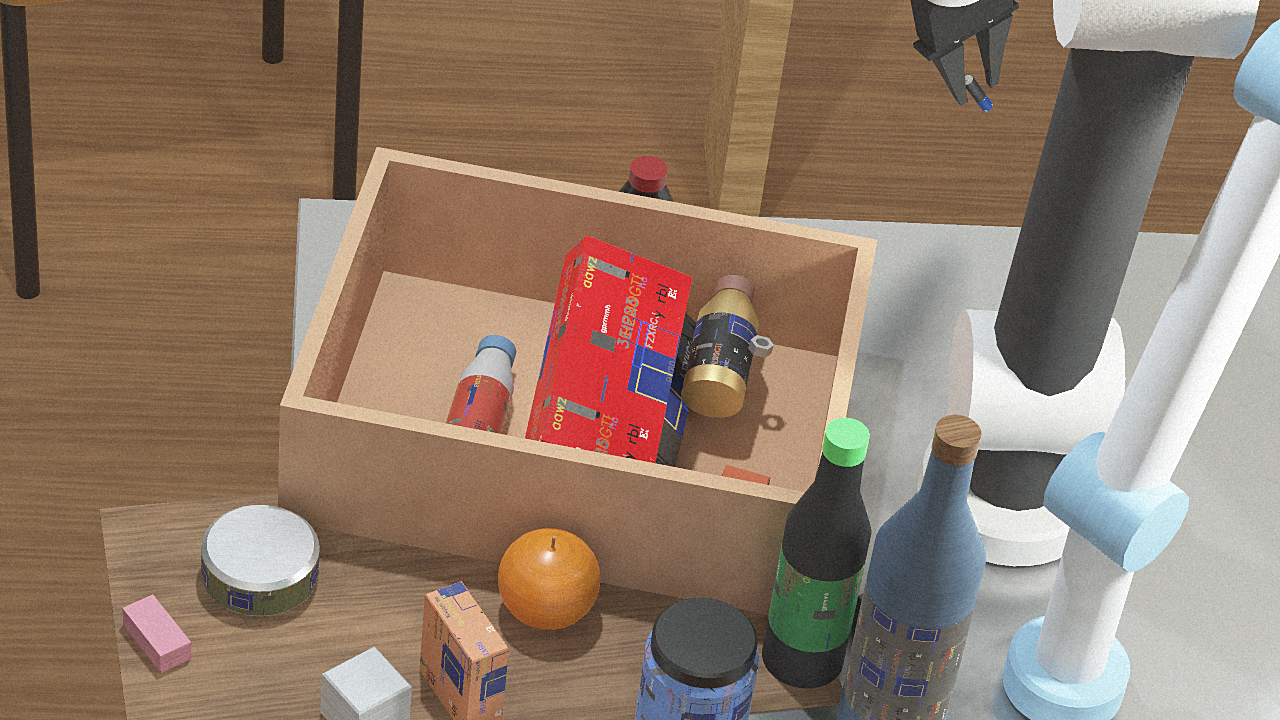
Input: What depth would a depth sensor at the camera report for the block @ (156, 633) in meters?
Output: Somewhere near 2.2m.
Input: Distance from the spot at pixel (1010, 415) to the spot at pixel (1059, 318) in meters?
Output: I'd say 0.1m.
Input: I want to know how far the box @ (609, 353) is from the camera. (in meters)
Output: Depth: 2.3m.
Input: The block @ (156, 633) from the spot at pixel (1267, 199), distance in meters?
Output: About 0.8m, straight-line.
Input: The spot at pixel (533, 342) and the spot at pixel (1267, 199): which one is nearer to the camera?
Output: The spot at pixel (1267, 199) is nearer the lens.
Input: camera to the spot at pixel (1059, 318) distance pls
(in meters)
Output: 2.2m, roughly.
